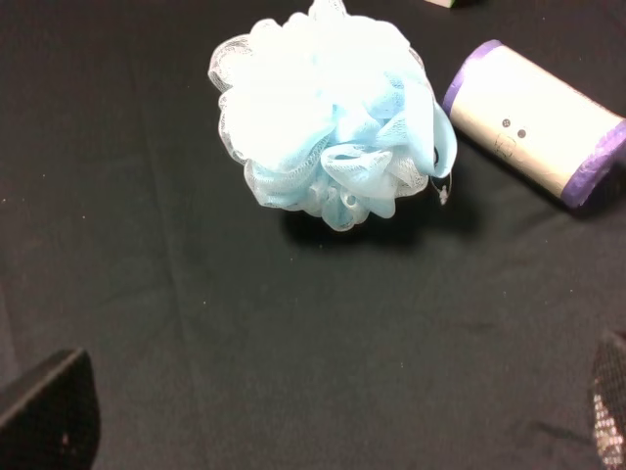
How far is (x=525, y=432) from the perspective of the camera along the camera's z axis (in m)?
0.34

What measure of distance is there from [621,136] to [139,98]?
0.35 metres

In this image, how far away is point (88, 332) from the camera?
14.75 inches

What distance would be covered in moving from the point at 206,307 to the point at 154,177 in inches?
4.49

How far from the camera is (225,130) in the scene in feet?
1.23

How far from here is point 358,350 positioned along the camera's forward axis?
0.37 metres

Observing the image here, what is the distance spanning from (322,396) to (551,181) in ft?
0.68

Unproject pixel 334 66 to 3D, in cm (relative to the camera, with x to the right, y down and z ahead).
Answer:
(1.3, -10.0, 36.0)

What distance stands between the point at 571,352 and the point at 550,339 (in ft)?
0.05

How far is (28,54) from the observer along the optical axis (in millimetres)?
504

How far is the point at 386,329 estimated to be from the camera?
373 mm

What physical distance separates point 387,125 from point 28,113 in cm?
29.2

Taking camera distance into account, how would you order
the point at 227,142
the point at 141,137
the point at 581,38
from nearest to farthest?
1. the point at 227,142
2. the point at 141,137
3. the point at 581,38

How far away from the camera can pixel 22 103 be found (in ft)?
1.56

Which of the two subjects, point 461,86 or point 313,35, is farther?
point 461,86

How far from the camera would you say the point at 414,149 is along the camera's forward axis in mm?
359

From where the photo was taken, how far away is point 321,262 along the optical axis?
0.40m

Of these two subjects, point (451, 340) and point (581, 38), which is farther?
point (581, 38)

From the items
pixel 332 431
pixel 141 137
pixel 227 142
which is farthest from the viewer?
pixel 141 137

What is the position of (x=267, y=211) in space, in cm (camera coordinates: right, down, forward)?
(-3.2, -1.5, 42.0)

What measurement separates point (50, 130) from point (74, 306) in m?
0.15

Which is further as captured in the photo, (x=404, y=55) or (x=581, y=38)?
(x=581, y=38)

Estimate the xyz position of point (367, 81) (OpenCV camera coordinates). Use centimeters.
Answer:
(3.3, -8.9, 35.4)
